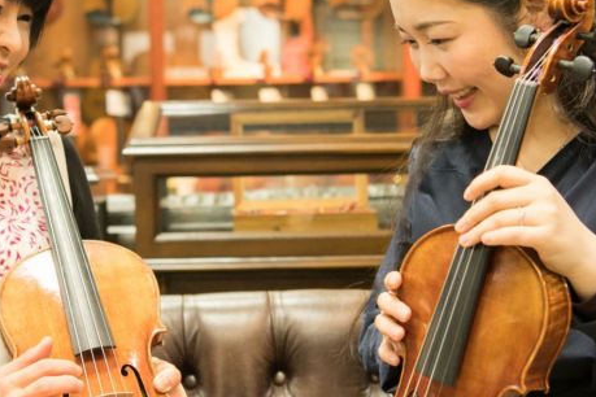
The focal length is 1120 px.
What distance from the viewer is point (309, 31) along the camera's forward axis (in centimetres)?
514

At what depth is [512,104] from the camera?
126 centimetres

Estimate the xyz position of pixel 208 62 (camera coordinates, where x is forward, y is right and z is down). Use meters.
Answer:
(5.12, -0.41, -0.63)

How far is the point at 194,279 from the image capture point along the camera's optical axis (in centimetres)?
233

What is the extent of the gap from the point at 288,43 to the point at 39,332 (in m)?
3.91

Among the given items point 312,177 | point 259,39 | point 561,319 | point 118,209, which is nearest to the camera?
point 561,319

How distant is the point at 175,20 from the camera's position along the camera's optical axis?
16.8 ft

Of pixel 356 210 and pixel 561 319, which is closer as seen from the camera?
pixel 561 319

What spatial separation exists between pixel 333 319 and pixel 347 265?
39cm

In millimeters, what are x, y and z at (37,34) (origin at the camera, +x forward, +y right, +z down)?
(1606, -380, -239)

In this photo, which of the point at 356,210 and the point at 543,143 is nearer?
the point at 543,143

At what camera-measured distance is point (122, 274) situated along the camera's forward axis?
1.42 m

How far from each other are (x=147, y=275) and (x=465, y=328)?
0.42 metres

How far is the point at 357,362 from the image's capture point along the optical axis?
191 cm

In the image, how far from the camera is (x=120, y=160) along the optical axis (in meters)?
4.99

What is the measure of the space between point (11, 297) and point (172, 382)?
0.74 feet

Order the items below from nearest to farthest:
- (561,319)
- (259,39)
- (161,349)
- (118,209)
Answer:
(561,319), (161,349), (118,209), (259,39)

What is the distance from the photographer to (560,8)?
4.14 ft

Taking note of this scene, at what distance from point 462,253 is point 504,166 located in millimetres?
122

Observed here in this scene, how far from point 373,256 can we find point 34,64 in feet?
10.6

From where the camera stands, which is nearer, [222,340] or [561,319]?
[561,319]

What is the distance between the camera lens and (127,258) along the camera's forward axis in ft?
4.71

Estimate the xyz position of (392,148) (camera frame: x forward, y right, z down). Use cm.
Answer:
(232, 20, -10)
